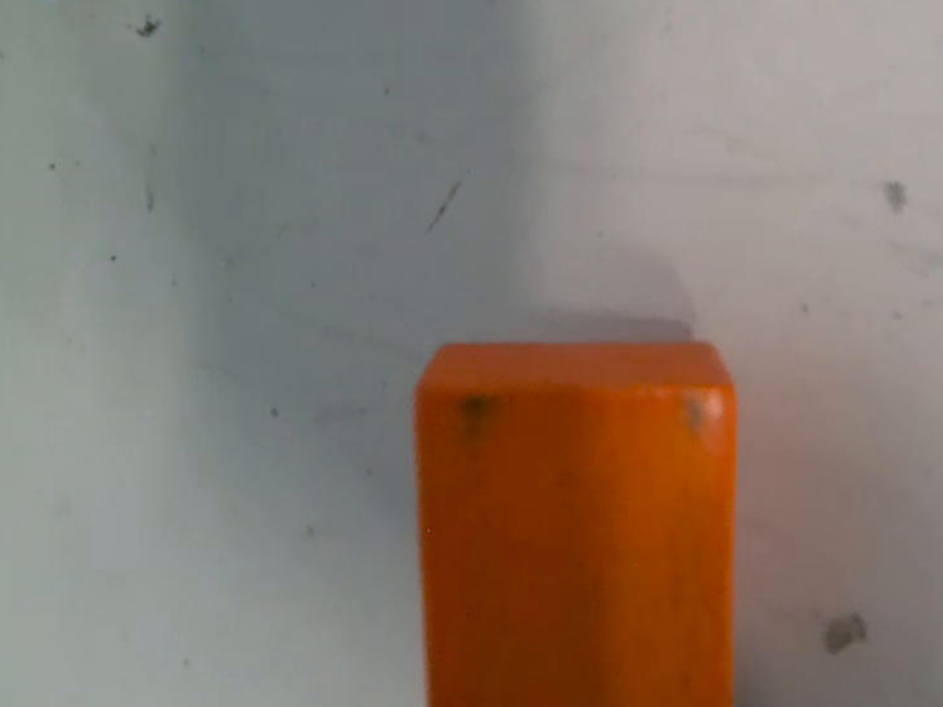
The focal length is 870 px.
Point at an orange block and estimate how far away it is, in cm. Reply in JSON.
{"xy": [578, 441], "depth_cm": 7.4}
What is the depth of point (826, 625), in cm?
9.2
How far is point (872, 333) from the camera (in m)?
0.085
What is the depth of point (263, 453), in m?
0.135
